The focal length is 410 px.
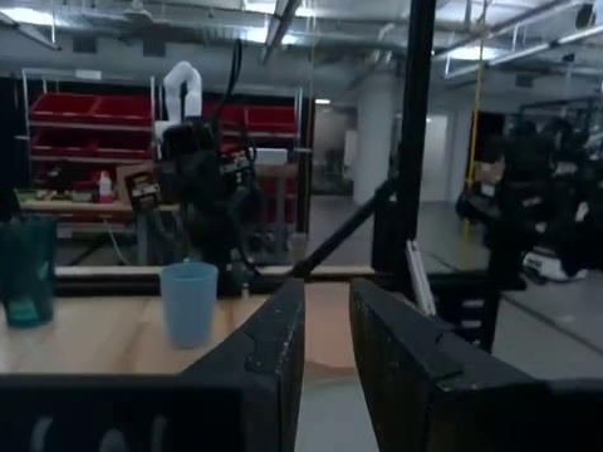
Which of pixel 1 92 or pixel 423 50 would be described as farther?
pixel 1 92

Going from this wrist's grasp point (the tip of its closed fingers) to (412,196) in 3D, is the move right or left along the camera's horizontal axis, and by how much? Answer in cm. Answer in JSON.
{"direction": "right", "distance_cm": 20.1}

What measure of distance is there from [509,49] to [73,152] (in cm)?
471.6

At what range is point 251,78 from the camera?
181.96 inches

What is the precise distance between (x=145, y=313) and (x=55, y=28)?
470.7cm

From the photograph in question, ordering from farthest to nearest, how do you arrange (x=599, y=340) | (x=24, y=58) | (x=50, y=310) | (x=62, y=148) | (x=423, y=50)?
(x=24, y=58)
(x=62, y=148)
(x=599, y=340)
(x=423, y=50)
(x=50, y=310)

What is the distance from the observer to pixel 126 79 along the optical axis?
4344 mm

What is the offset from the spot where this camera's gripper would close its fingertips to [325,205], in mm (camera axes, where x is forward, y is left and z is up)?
(4495, -266, 253)

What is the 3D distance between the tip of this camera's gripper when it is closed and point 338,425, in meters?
0.337

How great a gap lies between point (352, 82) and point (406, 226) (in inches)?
174.03

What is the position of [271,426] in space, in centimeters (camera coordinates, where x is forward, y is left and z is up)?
(4.8, 0.4, -2.4)

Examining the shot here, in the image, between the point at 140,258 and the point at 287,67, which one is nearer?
the point at 140,258

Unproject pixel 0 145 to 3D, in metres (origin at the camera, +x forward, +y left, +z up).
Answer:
(3.347, 2.519, 0.679)

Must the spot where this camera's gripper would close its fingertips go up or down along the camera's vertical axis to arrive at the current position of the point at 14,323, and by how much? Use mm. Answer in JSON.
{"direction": "down", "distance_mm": 123}

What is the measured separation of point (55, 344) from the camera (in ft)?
1.782

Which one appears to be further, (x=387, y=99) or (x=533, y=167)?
(x=387, y=99)

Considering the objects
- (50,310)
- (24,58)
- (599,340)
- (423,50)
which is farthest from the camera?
(24,58)

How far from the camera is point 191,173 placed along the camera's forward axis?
0.555m

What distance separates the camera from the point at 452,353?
0.216ft

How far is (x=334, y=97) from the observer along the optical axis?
4.841 metres

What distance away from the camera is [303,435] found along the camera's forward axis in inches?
14.94

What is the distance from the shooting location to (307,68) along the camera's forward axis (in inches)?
187.05

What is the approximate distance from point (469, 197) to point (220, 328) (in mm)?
670

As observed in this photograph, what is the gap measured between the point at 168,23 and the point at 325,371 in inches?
188.69

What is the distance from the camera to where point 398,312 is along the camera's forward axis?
83mm

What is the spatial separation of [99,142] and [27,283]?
11.077ft

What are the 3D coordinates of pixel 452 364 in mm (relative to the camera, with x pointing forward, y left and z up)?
(62, -23, -21)
